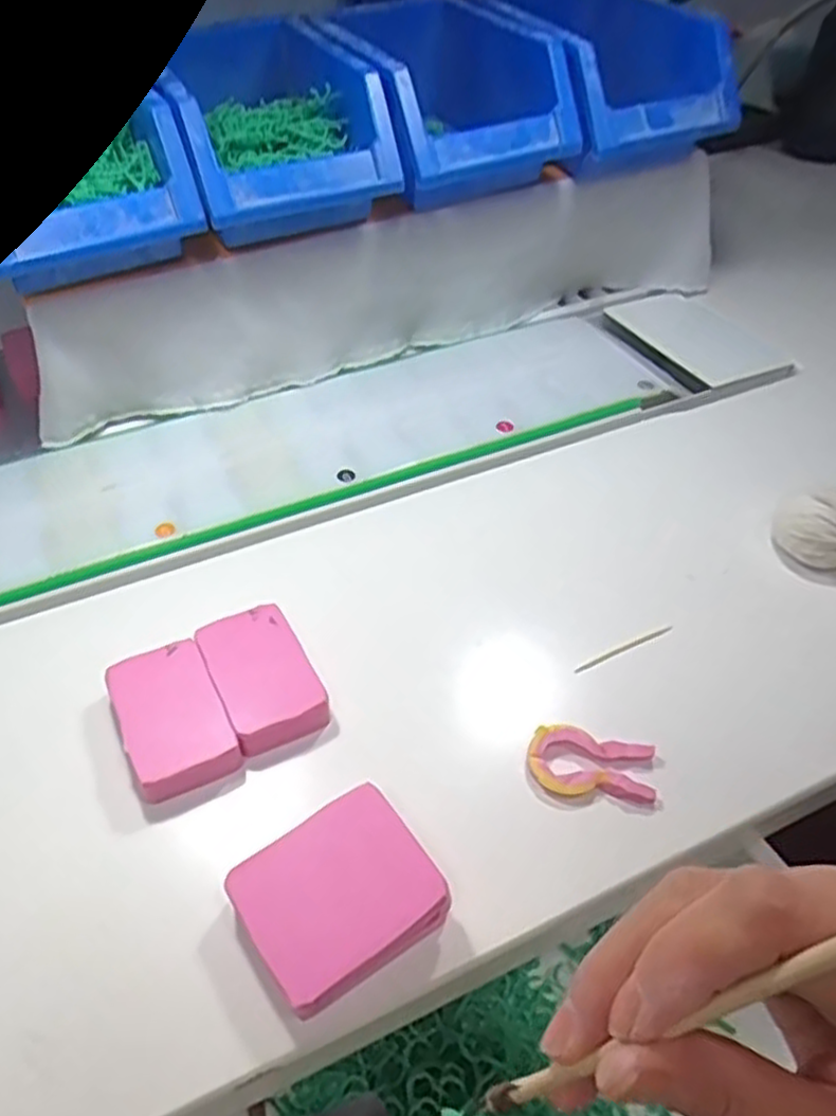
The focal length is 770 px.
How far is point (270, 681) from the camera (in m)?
0.364
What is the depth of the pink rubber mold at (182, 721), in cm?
35.7
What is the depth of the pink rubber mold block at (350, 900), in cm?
29.7
